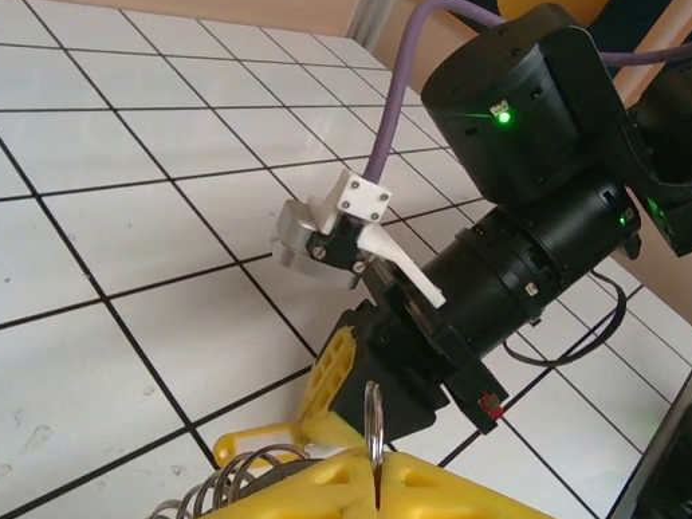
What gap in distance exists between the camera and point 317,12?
86.9 cm

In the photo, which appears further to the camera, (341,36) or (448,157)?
(341,36)

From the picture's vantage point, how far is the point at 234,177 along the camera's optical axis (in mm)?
473

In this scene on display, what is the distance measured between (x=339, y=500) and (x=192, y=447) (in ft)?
0.756

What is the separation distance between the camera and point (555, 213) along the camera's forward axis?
0.245 meters

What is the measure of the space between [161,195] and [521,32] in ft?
0.970

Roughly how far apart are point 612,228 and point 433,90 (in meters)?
0.106

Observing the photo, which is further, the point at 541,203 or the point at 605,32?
the point at 605,32

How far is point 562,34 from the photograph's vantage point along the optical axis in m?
0.204

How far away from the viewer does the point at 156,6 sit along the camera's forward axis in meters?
0.674

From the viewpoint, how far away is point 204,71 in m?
0.599

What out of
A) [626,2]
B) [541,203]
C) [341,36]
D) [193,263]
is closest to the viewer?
[541,203]

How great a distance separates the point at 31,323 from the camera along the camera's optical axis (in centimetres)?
29.5

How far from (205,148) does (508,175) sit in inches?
13.05

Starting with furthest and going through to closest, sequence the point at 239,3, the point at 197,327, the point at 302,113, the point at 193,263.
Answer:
the point at 239,3, the point at 302,113, the point at 193,263, the point at 197,327

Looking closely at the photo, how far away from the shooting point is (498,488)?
33.4 centimetres

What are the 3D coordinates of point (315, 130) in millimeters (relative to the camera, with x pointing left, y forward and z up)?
(33, 601, 143)

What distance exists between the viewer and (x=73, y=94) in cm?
47.0

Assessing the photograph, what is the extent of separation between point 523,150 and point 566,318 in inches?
13.88

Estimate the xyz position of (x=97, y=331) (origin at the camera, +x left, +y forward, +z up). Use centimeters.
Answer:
(14.3, 30.8, -4.2)

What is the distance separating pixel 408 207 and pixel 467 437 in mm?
270

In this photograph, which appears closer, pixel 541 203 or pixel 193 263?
pixel 541 203

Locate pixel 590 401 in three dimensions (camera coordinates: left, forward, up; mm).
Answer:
(-210, 440, -122)
